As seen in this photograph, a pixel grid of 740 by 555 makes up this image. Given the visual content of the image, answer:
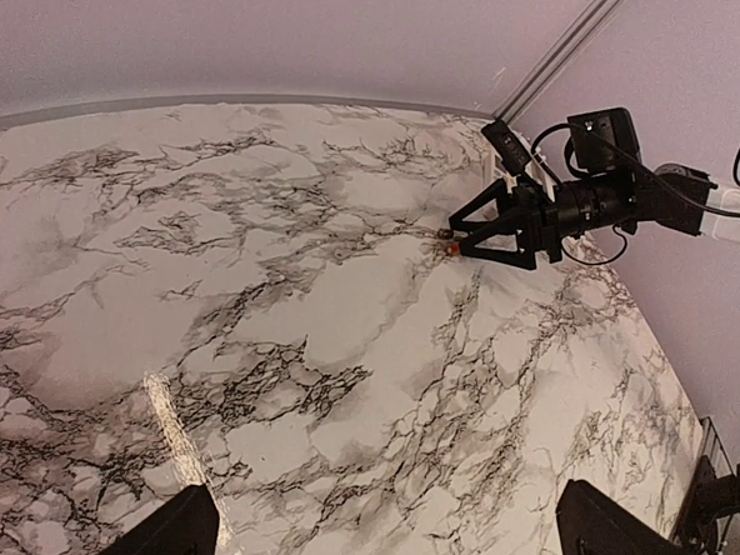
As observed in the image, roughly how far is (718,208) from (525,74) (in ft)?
1.699

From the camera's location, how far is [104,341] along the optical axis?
238mm

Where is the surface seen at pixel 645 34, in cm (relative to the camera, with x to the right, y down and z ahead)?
(48.2, -43.8, 55.3)

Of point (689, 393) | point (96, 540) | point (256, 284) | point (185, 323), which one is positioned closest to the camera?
point (96, 540)

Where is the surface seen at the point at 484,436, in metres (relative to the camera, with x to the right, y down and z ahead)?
(0.099, 0.137, 0.338)

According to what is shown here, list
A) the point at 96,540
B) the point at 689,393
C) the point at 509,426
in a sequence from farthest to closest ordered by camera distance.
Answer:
the point at 689,393 > the point at 509,426 > the point at 96,540

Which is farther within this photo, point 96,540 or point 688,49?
point 688,49

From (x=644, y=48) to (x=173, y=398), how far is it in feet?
2.765

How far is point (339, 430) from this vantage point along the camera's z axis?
285 millimetres

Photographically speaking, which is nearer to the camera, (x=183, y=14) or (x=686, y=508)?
(x=183, y=14)

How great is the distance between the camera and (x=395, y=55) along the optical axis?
0.536m

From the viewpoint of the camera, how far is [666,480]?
43.3cm

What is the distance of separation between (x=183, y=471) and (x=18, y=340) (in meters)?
0.139

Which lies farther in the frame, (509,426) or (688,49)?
(688,49)

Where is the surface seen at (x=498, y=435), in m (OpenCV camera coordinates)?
(0.114, 0.140, 0.346)

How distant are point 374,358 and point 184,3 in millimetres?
379

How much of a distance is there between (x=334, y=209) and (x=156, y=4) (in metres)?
0.274

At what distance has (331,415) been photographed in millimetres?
289

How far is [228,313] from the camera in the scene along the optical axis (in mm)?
294

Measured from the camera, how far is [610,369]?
491 millimetres

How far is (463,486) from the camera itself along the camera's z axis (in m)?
0.302

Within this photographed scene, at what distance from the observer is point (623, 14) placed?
0.571 m

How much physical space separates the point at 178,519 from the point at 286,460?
194 millimetres
